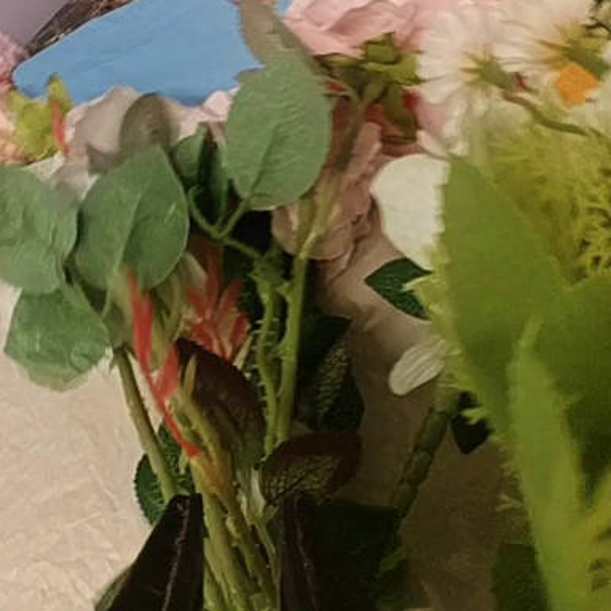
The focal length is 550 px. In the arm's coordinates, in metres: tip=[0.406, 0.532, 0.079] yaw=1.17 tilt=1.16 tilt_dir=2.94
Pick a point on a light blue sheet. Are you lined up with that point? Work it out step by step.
Light blue sheet: pixel (174, 42)
Going straight down, the gripper lands at: (241, 515)
Gap right in the picture ≈ -0.058 m
Gap up in the picture ≈ 0.255 m
Picture right, in the arm's axes = (cos(yaw), sin(yaw)) = (cos(1.17), sin(1.17)) = (0.390, 0.921)
Picture up, in the arm's axes = (-sin(yaw), cos(yaw)) = (-0.921, 0.390)
Move = gap right × picture right + gap up × picture up = -0.058 × (0.390, 0.921) + 0.255 × (-0.921, 0.390) = (-0.257, 0.046) m
Target = tip + move = (0.406, 0.532) + (-0.257, 0.046) = (0.149, 0.578) m
Distance to move = √((-0.257)² + 0.046²) = 0.261 m
Lined up (within 0.02 m)? 0.261 ≥ 0.02, so no
